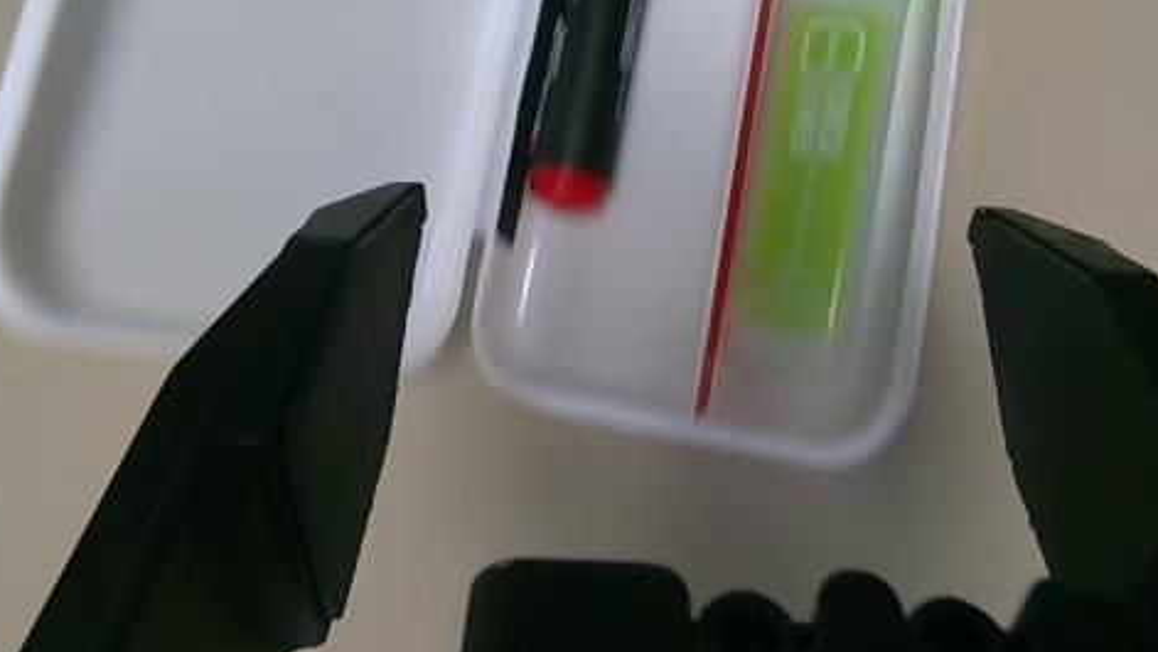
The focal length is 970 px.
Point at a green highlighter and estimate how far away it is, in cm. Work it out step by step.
Location: (819, 134)
Opposite edges: (769, 69), (890, 90)
Apparent size = √((890 - 769)² + (90 - 69)²) = 123 px
True size ≈ 2.4 cm
Distance from the camera = focal length · true size / apparent size = 970 · 2.4 / 123 = 18.9 cm
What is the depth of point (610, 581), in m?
0.06
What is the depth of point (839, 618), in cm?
6.3
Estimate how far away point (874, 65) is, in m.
0.19
